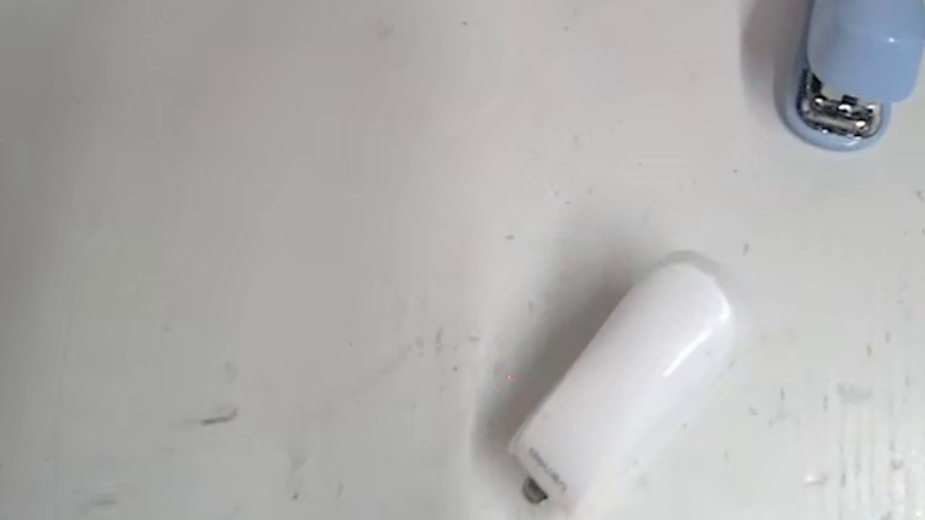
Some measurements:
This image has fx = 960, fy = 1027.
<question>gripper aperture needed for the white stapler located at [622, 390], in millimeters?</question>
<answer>Just about 23 mm.</answer>
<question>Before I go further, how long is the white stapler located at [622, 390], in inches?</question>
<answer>That's around 2.3 in.</answer>
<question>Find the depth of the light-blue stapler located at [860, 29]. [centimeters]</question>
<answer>It's about 22.9 cm away.</answer>
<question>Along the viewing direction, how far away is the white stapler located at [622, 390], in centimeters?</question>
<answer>About 20.3 cm.</answer>
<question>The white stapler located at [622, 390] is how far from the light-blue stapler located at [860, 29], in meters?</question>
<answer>approx 0.099 m</answer>
